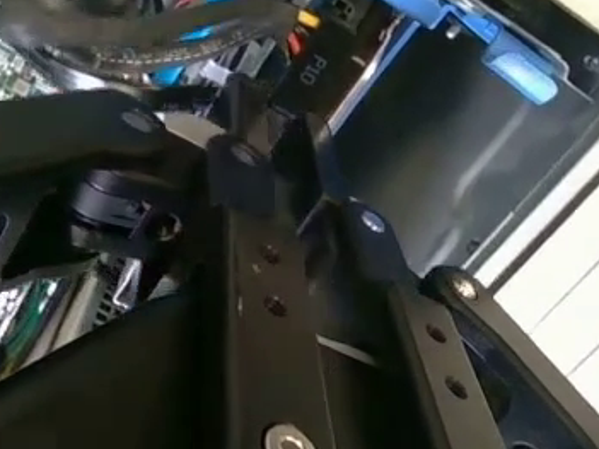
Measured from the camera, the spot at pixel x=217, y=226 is 0.096m away.
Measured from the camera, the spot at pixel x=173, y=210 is 0.108m away.
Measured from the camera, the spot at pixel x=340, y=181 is 0.137m away.
